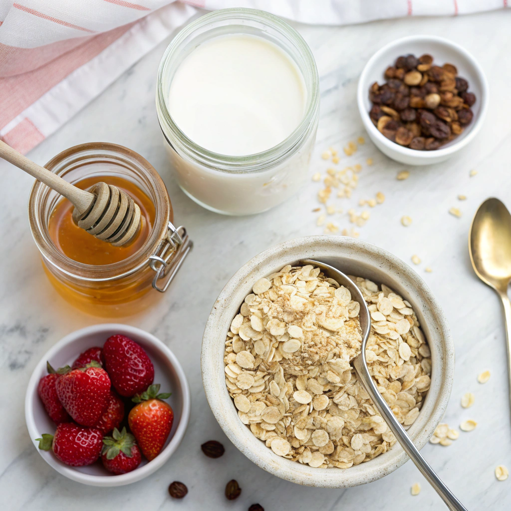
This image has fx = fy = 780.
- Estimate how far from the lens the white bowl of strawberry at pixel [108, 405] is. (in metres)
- ~0.456 m.
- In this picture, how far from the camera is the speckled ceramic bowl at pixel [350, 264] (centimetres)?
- ~44.6 cm.
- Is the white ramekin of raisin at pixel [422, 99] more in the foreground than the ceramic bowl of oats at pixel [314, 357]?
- No.
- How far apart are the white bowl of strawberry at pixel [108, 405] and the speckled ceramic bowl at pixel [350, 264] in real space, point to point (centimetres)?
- ~16.3 cm.
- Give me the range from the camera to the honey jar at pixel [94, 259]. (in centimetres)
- ~45.1 cm.
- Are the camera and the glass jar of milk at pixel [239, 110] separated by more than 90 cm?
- No.
